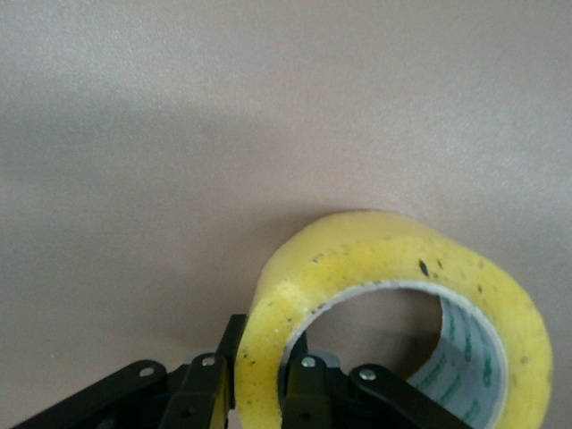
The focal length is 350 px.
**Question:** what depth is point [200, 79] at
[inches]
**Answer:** It's roughly 5.6 inches from the lens.

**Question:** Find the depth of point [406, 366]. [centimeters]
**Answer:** About 16.7 centimeters.

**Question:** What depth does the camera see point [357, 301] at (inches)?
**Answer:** 6.3 inches.

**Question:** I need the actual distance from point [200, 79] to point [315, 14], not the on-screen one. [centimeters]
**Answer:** Around 5.3 centimeters, point to point.

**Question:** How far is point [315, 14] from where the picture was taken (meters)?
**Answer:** It's roughly 0.137 meters from the lens.

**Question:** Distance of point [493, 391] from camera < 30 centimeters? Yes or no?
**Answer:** Yes

